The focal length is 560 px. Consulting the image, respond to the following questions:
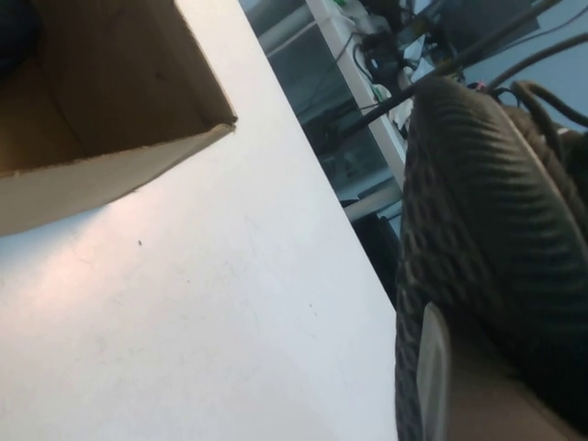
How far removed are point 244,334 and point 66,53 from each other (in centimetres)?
25.6

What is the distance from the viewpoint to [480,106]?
0.117m

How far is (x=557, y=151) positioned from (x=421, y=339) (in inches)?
1.88

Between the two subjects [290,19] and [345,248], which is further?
[290,19]

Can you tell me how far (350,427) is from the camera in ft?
1.794

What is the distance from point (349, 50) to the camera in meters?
1.187

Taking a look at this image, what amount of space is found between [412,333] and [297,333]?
41.8 cm

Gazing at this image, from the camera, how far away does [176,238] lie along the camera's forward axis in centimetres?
45.6

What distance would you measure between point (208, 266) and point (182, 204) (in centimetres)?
5.9

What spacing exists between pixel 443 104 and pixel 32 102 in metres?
0.349

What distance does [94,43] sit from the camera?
1.251 feet

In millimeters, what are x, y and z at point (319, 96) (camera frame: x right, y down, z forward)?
(85, -409, 1675)

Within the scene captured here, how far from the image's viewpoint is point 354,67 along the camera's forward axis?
1.172m

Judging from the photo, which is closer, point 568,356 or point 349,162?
point 568,356

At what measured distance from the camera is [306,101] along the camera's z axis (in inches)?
63.39

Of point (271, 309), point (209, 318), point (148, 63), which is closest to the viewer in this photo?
point (148, 63)

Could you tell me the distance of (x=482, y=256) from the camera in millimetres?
100

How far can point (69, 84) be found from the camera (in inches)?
15.65

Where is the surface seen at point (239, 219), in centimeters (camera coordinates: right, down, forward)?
(-5.0, -1.3, 54.3)

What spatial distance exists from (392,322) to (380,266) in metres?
0.482

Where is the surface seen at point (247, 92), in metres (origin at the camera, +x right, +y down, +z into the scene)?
(-0.052, -0.170, 0.674)

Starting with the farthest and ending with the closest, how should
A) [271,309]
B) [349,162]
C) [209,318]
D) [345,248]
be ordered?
[349,162]
[345,248]
[271,309]
[209,318]

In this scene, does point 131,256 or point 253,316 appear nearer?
point 131,256
